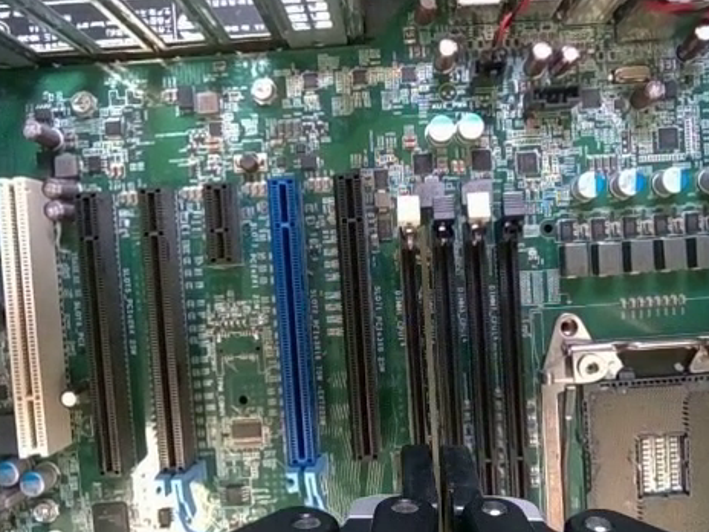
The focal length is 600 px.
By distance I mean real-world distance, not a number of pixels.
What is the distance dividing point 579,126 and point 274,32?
10.1 cm

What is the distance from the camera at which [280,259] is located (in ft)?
0.629

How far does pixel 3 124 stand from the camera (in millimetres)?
205

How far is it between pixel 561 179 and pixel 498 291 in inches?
1.64

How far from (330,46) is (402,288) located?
0.082 m

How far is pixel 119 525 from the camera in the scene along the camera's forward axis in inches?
7.90

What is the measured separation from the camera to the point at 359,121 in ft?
0.649

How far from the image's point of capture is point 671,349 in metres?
0.189

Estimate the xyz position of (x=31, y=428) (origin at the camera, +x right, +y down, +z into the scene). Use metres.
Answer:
(-0.100, 0.051, 0.188)

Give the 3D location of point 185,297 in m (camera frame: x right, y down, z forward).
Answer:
(-0.055, 0.011, 0.201)

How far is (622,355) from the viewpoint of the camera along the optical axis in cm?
19.0

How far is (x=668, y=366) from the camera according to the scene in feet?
0.621

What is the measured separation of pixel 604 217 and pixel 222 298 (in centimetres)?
12.8

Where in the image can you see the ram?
(439, 505)

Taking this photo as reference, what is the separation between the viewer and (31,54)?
7.75 inches
